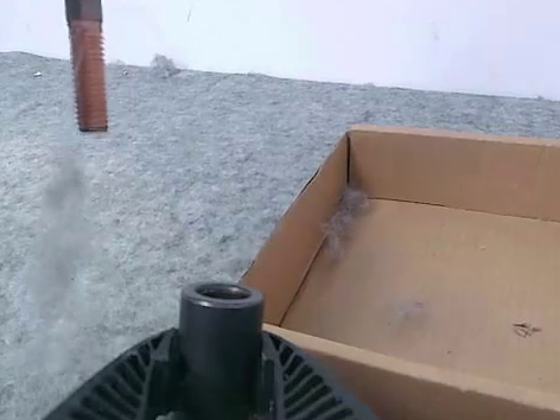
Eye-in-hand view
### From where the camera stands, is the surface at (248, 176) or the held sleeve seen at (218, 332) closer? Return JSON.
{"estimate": "held sleeve seen at (218, 332)"}

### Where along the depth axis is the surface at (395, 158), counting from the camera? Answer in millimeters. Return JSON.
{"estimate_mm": 297}

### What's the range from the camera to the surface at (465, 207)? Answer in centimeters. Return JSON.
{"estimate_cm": 29.8}

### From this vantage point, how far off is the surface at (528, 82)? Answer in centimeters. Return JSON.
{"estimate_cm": 40.3}

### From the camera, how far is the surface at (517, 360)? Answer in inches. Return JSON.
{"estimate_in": 8.4}

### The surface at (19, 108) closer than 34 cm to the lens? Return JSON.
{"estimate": false}

